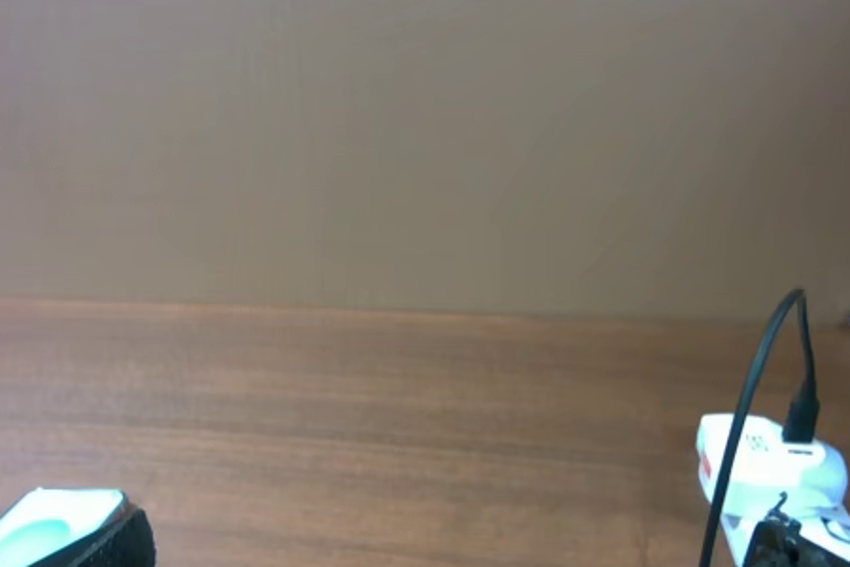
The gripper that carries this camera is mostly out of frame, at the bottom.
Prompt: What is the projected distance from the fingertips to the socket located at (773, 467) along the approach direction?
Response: Approximately 19.2 cm.

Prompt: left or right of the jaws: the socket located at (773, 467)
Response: Right.

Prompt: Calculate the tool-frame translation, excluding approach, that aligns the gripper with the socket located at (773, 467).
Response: Right 17.1 cm / down 13.2 cm.

